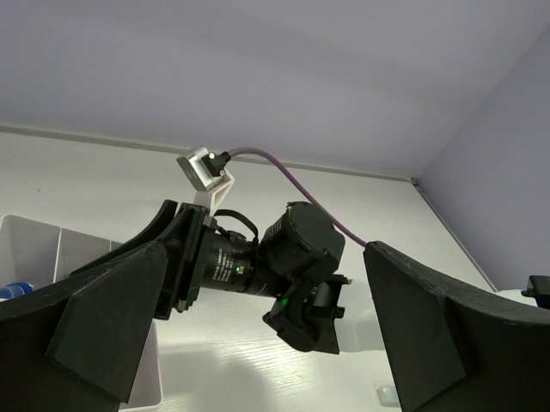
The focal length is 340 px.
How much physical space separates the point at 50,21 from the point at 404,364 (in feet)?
2.143

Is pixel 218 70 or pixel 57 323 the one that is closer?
pixel 57 323

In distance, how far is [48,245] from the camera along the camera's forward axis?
36.0 centimetres

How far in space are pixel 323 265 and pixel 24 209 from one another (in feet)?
1.456

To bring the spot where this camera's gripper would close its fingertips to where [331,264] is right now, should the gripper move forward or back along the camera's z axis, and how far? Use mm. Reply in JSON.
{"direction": "forward", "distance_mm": 173}

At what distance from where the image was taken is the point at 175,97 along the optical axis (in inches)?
25.76

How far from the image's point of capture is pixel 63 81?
0.576 meters

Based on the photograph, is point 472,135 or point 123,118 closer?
point 123,118

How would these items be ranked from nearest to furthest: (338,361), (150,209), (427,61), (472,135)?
(338,361), (150,209), (427,61), (472,135)

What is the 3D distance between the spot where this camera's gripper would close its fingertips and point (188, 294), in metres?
0.174

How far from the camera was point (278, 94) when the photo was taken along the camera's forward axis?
71.4 centimetres

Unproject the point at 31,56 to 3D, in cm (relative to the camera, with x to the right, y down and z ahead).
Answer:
(-39.6, -24.9, 53.5)

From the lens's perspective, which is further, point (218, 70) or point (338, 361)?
point (218, 70)

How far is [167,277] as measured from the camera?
0.288 metres

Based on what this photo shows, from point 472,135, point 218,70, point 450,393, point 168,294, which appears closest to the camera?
point 450,393

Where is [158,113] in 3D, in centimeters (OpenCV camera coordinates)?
(-23.8, -19.5, 67.0)

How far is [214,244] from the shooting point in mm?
315

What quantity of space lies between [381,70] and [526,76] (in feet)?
1.245

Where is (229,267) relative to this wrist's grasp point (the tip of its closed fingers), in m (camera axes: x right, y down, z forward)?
(-0.041, 0.038, 0.172)

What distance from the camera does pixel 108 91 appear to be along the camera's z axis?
61.0cm

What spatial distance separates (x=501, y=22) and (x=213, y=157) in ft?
2.546

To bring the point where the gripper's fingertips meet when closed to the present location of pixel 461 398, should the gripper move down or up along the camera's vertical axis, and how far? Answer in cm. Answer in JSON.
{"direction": "down", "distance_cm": 2.7}

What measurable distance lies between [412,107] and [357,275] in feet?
1.552

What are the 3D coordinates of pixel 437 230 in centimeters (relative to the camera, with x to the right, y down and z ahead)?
(42.2, 5.1, 88.1)

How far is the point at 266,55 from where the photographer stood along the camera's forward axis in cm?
64.3

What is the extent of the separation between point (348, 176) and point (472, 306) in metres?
0.843

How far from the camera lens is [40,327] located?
0.240 ft
